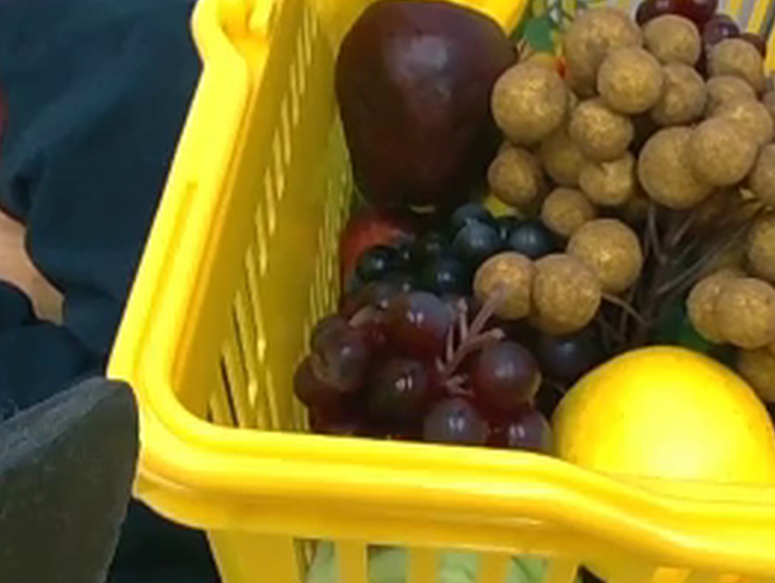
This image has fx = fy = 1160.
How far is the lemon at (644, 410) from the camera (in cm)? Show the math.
Actual span ≈ 6.8 cm
Edge pixels: (561, 404), (770, 420)
Span in pixels = √((770 - 561)² + (420 - 404)²) = 210 px
Depth = focal length · actual span / span in pixels = 1160 · 6.8 / 210 = 37.6 cm
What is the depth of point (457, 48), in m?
0.44
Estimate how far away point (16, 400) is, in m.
0.45
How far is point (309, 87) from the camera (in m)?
0.39
